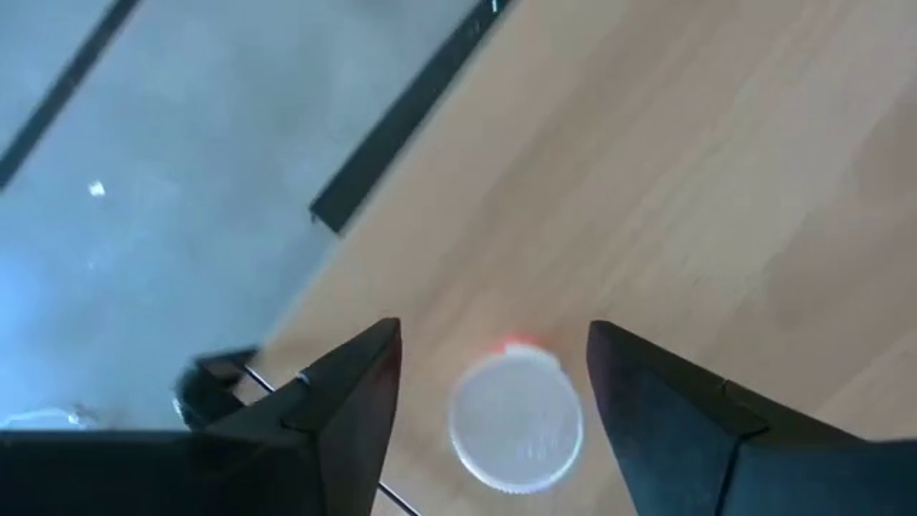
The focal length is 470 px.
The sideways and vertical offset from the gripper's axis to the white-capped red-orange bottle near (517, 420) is 0.001 m to the right and 0.003 m down.
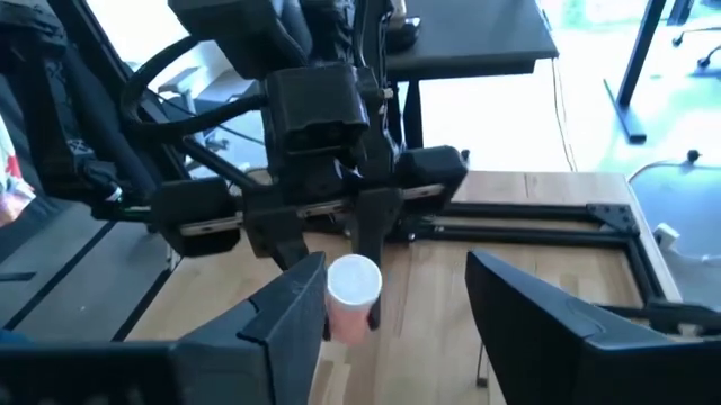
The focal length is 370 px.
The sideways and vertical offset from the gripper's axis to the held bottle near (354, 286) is 0.017 m to the left and 0.041 m down.
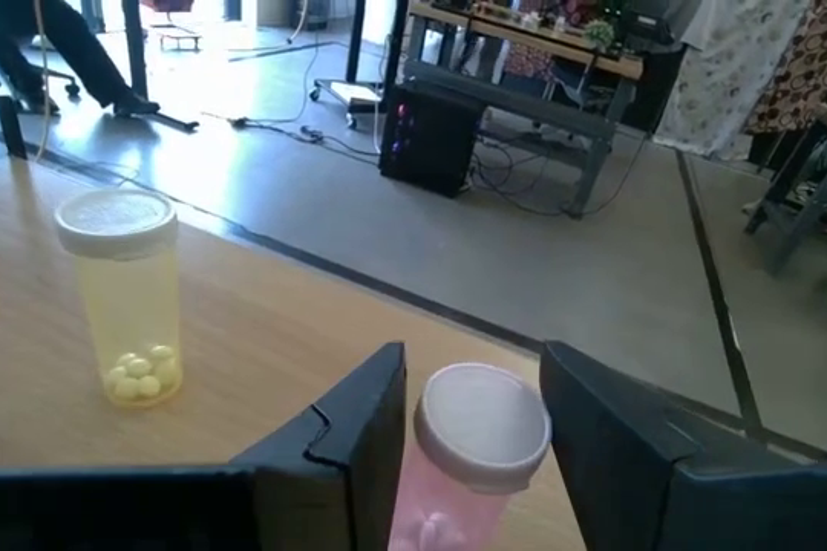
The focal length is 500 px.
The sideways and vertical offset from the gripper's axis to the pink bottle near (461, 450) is 0.006 m to the left and 0.005 m down.
